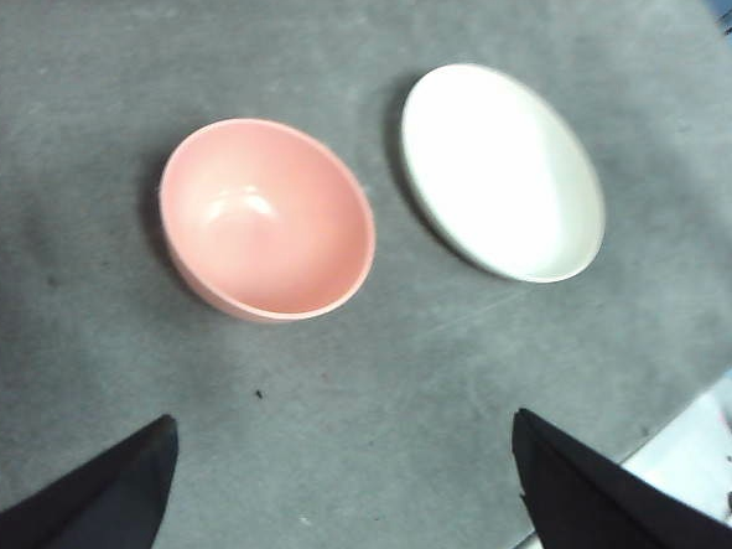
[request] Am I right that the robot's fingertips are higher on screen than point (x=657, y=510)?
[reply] yes
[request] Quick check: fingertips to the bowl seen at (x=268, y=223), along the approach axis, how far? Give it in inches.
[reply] ~9.8 in
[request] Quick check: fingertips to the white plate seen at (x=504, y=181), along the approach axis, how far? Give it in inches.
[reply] ~15.0 in
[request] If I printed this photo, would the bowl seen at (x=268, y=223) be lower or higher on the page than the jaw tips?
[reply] higher
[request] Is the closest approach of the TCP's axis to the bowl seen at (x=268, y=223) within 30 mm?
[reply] no
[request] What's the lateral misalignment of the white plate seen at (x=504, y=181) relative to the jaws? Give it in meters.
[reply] right by 0.134 m
